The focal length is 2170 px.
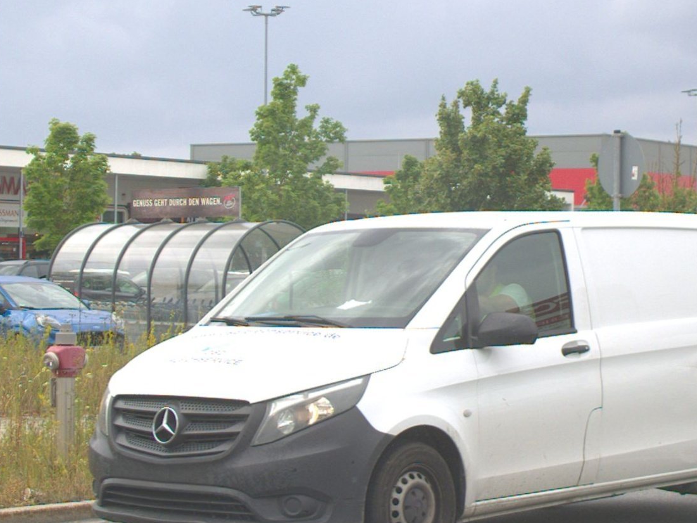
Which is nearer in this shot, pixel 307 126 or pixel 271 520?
pixel 271 520

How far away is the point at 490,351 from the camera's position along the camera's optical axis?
11.3m

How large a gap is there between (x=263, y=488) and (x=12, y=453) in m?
4.33

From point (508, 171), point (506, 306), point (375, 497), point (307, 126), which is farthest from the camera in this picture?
point (307, 126)

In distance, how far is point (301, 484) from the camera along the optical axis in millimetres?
10969

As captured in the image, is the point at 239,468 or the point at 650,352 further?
the point at 650,352

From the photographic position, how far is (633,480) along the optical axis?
39.9ft

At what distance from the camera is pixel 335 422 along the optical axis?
35.8ft

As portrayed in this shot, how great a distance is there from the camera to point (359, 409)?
11020 mm

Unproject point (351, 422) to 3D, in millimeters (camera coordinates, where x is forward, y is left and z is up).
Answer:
(11006, -17, -811)

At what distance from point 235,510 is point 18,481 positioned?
2.76 metres

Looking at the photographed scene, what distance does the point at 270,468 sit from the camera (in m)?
11.2

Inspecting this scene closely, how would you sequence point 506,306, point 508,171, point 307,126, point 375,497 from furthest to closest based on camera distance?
point 307,126 > point 508,171 > point 506,306 > point 375,497

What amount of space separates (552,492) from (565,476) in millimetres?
115

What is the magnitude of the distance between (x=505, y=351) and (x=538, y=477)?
0.70 m

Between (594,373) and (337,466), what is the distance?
176 centimetres

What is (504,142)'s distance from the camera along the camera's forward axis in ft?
116

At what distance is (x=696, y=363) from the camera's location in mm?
12540

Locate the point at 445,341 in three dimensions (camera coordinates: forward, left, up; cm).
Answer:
(1128, -50, -41)

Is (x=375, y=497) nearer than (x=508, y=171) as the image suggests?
Yes

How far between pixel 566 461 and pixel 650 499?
845 millimetres

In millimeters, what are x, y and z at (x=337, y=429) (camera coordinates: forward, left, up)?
(10950, 57, -842)

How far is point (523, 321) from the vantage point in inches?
455
